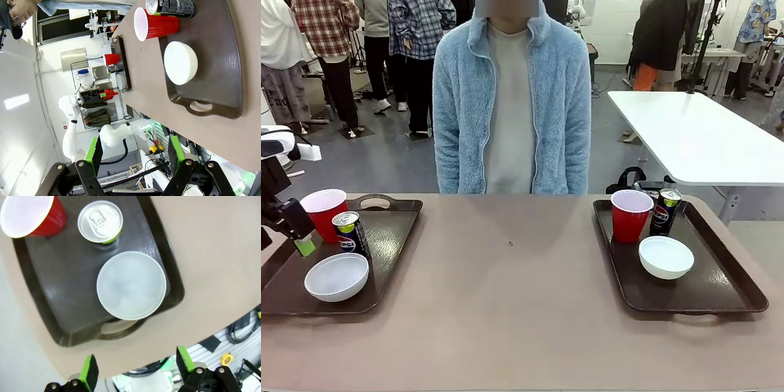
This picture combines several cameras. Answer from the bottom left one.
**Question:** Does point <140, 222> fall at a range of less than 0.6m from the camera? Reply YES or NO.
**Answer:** YES

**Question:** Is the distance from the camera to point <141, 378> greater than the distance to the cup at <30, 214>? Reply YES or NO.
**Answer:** YES

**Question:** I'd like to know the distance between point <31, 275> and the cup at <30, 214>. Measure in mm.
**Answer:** 149mm

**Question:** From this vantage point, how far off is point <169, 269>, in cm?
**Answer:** 27.4cm

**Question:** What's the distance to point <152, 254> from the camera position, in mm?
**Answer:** 275mm

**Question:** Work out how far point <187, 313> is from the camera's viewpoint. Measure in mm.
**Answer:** 337mm

